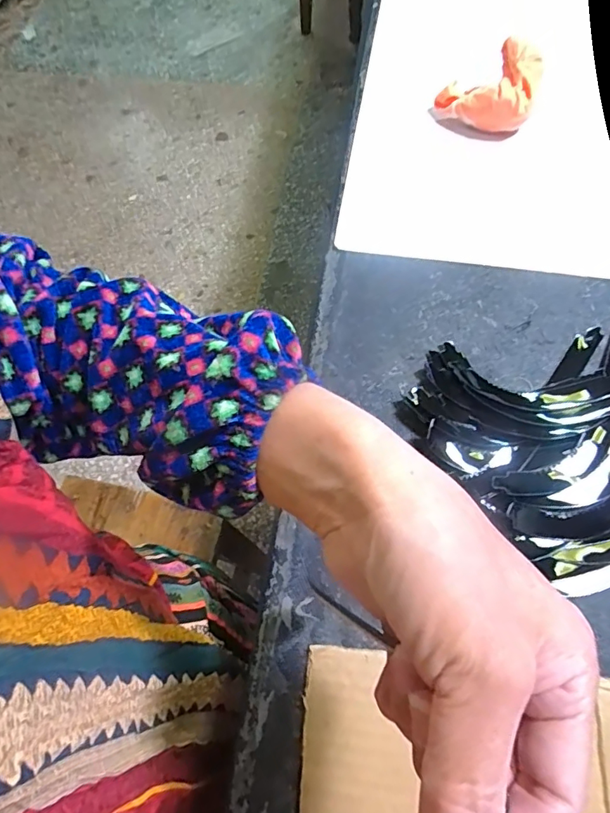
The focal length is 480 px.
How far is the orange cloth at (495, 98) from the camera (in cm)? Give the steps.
Opposite edges: (436, 120), (533, 45)
Actual size ≈ 11.5 cm
Apparent size = √((533 - 436)² + (120 - 45)²) = 123 px
Depth = focal length × actual size / apparent size = 480 × 11.5 / 123 = 44.9 cm
